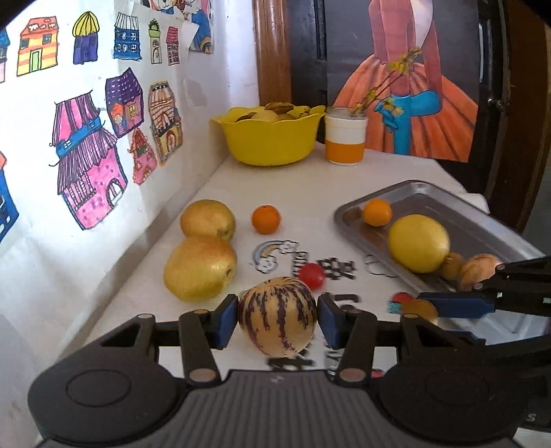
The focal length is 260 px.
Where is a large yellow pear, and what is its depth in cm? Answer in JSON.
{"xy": [199, 268], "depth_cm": 18.8}
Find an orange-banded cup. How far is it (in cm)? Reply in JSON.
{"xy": [345, 129], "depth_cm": 42.0}
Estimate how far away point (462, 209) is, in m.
0.297
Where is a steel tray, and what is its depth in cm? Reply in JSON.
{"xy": [475, 232], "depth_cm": 26.4}
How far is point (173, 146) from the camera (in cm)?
30.0
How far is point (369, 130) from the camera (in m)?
0.754
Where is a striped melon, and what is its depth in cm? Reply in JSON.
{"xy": [278, 315], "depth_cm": 13.3}
